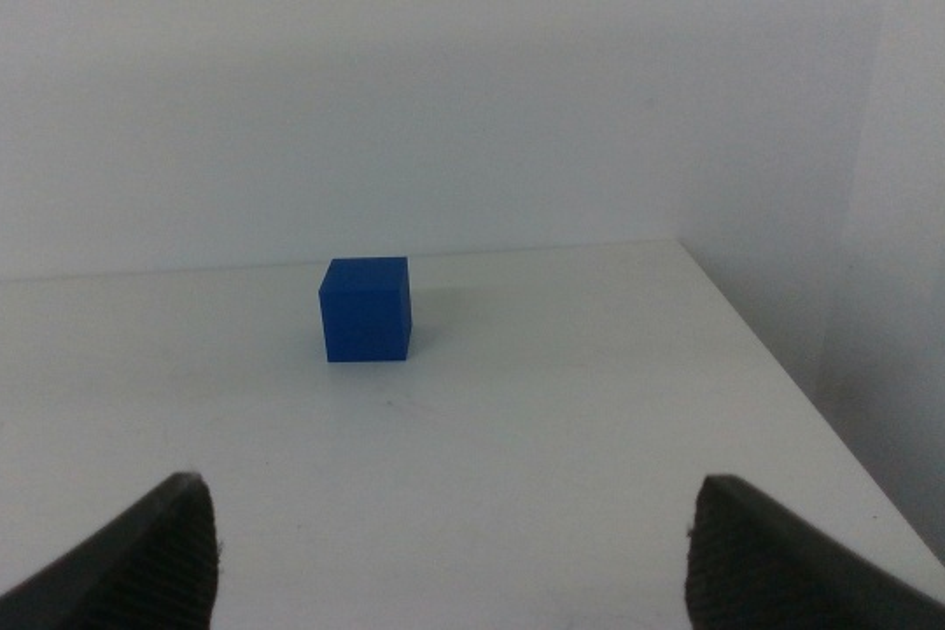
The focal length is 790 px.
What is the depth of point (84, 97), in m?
0.603
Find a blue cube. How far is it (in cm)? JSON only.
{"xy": [366, 307], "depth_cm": 47.4}
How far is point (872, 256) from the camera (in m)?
0.609
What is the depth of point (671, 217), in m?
0.644
